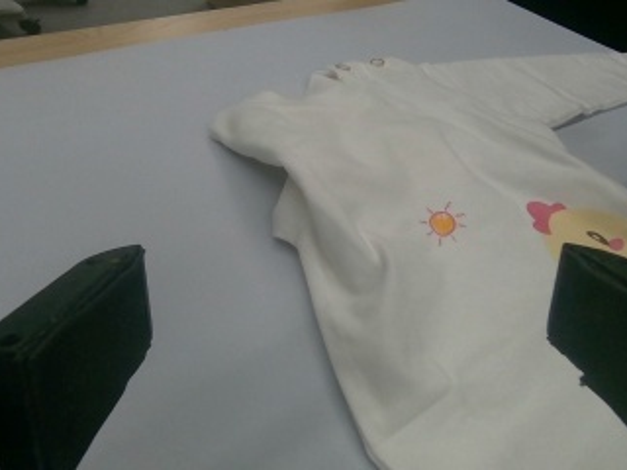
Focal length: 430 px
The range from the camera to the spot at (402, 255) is 9 inches.
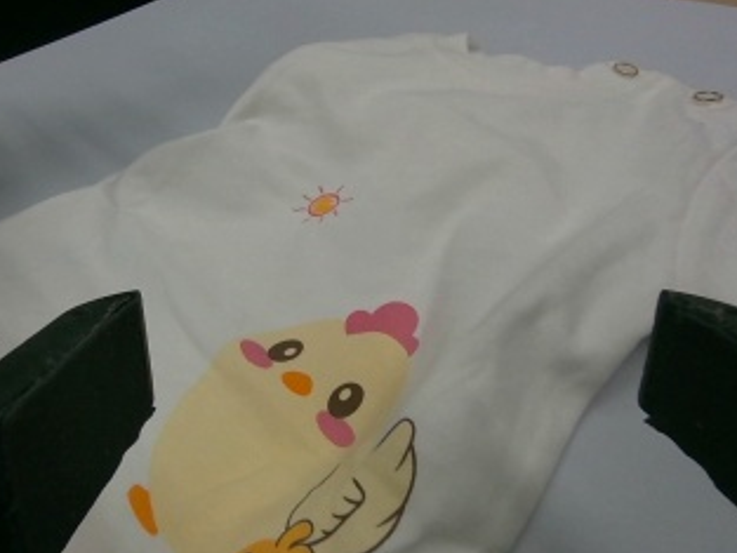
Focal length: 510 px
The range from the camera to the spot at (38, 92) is 15 inches.
